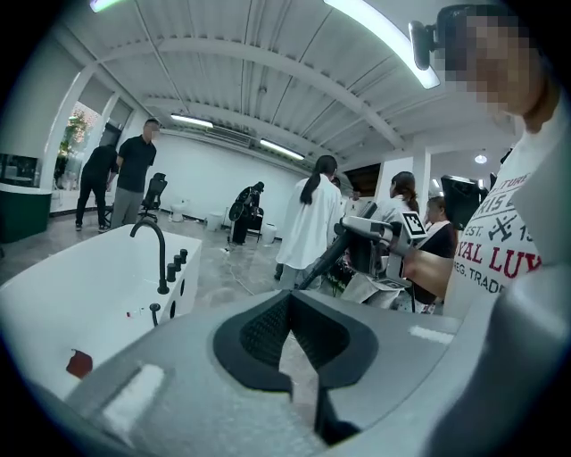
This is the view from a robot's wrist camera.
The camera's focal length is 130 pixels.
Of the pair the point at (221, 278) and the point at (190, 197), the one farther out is the point at (190, 197).
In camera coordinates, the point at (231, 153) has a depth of 3.79 m.
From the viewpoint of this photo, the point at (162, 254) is 0.43 m away.
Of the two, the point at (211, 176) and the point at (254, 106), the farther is the point at (211, 176).
